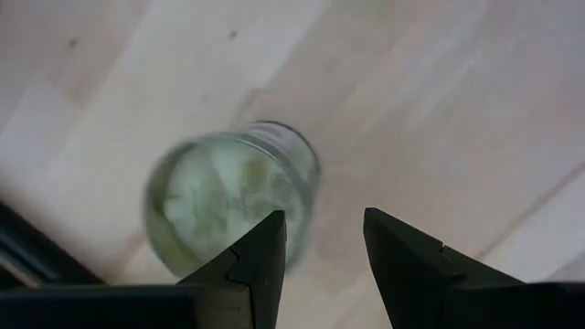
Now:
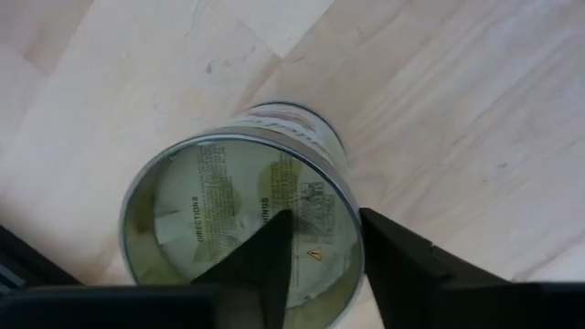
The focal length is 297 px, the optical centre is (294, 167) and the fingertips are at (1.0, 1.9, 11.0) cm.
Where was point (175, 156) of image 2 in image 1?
[183, 154]
